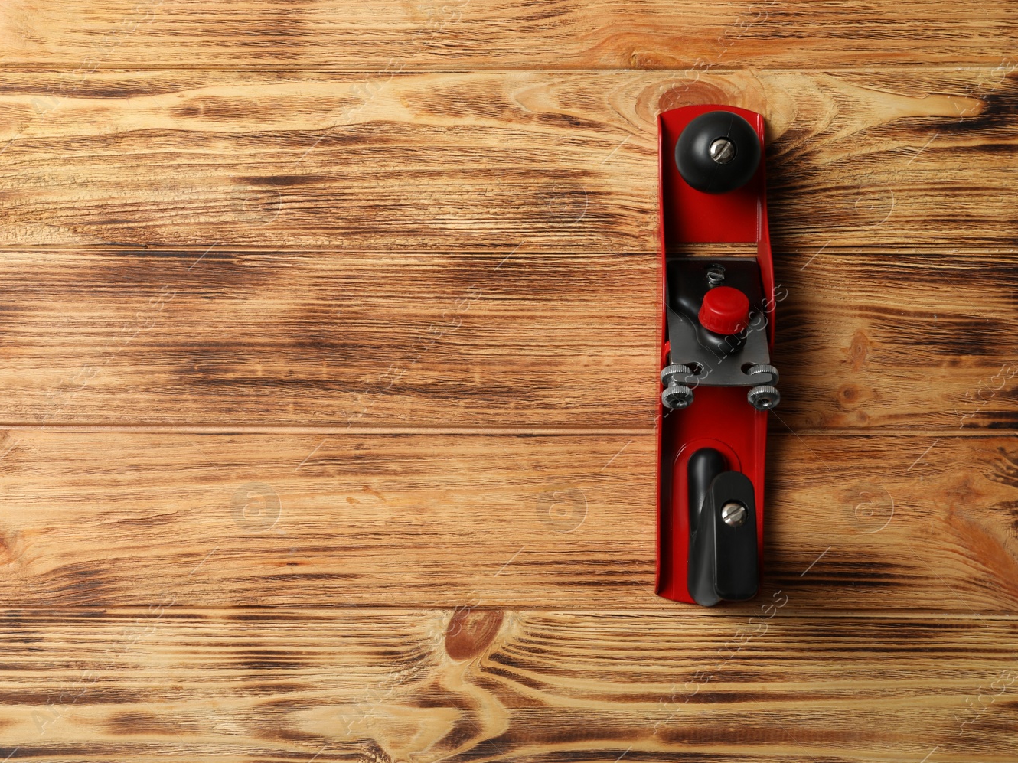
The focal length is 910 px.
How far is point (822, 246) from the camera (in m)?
0.451
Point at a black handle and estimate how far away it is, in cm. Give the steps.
Position in the image: (721, 532)
Edge pixels: (714, 448), (726, 601)
Size in the image = √((726 − 714)² + (601 − 448)²) = 153 px
Actual size ≈ 6.8 cm
Distance = focal length × actual size ÷ size in the image = 910 × 6.8 ÷ 153 = 40.4 cm
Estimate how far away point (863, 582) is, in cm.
45.3
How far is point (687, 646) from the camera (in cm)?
45.6
